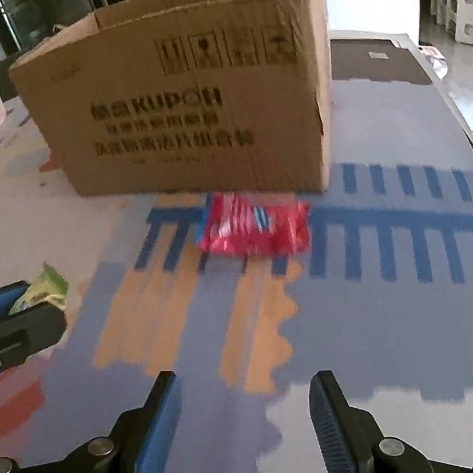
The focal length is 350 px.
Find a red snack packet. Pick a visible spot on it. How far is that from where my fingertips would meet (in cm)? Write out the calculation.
Where the fingertips would meet: at (248, 382), depth ≈ 12.9 cm
Red snack packet: at (238, 225), depth ≈ 20.9 cm
Ahead = object depth - fingertip depth = 20.9 - 12.9 = 8.0 cm
Right of the fingertips ≈ -0.5 cm
Down from the fingertips ≈ -7.2 cm
Straight-line distance = √(ahead² + right² + down²) = √(8.0² + (-0.5)² + (-7.2)²) = 10.8 cm
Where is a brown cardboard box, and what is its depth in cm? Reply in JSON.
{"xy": [197, 85], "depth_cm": 19.1}
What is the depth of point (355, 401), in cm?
16.8
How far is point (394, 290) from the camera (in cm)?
20.0
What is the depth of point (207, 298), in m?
0.220
